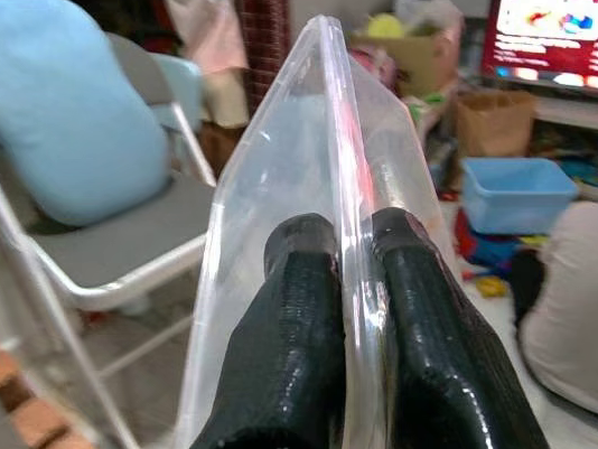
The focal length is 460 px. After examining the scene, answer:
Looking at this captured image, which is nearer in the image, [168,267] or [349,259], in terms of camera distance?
[349,259]

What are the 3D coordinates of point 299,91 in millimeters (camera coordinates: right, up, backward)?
(0, 49, -163)

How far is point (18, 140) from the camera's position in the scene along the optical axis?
0.83 m

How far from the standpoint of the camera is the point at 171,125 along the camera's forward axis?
1052mm

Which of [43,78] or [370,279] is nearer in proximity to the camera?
[370,279]

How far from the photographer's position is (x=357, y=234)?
0.08 meters

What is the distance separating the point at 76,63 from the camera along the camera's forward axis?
2.885 feet

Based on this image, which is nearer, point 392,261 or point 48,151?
point 392,261

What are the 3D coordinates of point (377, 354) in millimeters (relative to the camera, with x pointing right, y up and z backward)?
(12, -19, -67)

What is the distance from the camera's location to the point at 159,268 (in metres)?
0.81

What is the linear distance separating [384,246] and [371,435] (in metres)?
0.03

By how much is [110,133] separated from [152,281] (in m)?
0.32

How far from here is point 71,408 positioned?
1.02 metres

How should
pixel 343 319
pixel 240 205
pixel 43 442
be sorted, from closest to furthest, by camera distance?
pixel 343 319, pixel 240 205, pixel 43 442

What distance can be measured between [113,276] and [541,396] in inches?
35.93

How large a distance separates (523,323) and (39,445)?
0.99 metres

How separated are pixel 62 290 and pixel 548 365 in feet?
3.13

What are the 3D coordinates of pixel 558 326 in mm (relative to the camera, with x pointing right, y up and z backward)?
(520, -204, -895)

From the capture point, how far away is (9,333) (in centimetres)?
109.5

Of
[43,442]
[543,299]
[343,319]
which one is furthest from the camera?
[543,299]

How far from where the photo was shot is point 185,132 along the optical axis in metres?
1.05

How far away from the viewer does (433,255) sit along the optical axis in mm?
75

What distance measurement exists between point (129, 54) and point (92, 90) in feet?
0.43
